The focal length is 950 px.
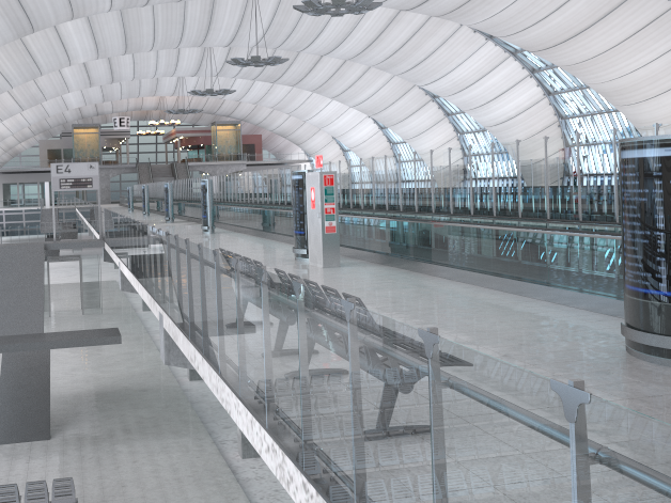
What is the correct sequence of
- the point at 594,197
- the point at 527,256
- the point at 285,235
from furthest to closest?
the point at 285,235 → the point at 594,197 → the point at 527,256

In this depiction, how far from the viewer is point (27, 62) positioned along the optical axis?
199 feet

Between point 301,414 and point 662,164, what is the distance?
13.3 ft

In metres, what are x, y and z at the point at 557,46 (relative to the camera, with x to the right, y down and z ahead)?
(12.57, -11.63, 53.35)

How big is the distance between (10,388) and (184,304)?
19423mm

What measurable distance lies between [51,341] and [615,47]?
38.5 meters

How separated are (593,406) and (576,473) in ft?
0.69

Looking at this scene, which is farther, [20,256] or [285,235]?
[20,256]

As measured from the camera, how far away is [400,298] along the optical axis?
12.9 metres

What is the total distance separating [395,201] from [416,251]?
5454 millimetres

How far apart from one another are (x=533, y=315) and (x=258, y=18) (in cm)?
5532

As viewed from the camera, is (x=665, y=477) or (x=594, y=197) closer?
(x=665, y=477)

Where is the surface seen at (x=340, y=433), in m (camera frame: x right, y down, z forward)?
(0.02, 0.85, 4.53)

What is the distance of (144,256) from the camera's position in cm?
1511

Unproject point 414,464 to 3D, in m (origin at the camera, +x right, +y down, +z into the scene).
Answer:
(0.29, 0.79, 3.58)

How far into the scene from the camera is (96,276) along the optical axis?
50947 millimetres

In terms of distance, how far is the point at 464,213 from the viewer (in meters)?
18.3

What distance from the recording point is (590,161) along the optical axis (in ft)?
45.5

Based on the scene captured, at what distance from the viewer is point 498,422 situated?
112 inches

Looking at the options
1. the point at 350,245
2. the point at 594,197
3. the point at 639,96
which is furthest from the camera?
the point at 639,96

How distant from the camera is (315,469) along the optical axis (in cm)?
503

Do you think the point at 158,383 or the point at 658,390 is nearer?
the point at 658,390

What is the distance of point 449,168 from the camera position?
61.7 ft
